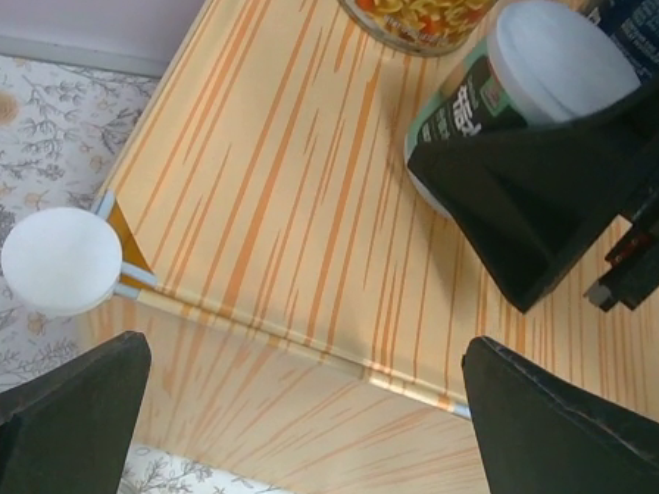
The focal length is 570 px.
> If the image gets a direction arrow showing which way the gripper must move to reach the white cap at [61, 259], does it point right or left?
Left.
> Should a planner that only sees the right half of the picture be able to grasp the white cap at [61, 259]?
No.
